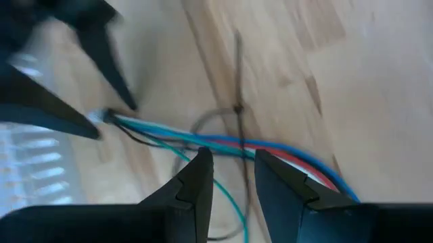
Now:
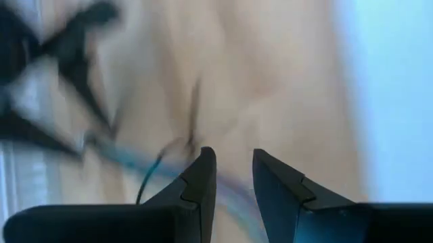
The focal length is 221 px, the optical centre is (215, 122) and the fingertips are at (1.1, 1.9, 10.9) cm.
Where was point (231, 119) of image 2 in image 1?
[284, 76]
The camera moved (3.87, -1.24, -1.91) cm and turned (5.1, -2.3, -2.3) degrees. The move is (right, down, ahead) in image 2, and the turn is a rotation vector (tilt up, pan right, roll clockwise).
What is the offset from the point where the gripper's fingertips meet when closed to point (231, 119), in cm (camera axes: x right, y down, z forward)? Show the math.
Same point in image 1: (284, 76)
Lens distortion: small
Without the rotation = (284, 76) rotated by (-5.1, 2.3, 2.3) degrees = (294, 99)
Disparity in x = 294 - 231 = 63 px
Pixels from centre = 294 - 215 = 79 px
Depth = (focal length * move right - pixels from centre * move ahead) / disparity = (221 * 3.87 - 79 * (-1.91)) / 63 = (855.27 - (-150.89)) / 63 = 1006.16 / 63 = 16.0 cm
Right of the camera = (x - centre x) * depth / focal length = (231 - 215) * 16.0 / 221 = 1.2 cm
Down from the camera = (y - centre y) * depth / focal length = (119 - 122) * 16.0 / 221 = -0.2 cm
Offset = (right, down, depth) - fingertips = (1.2, -0.2, 16.0) - (1.1, 1.9, 10.9) = (0.1, -2.1, 5.1) cm
Would the fingertips close on that exact spot? no
